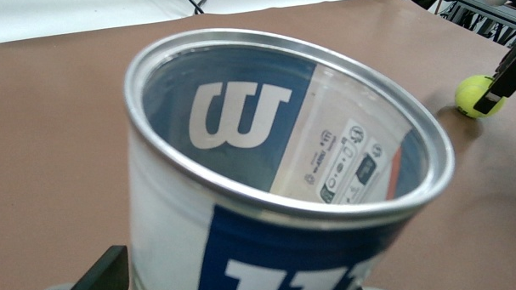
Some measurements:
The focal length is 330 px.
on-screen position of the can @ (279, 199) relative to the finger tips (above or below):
Above.
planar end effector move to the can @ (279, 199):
1 in right, then 2 in up.
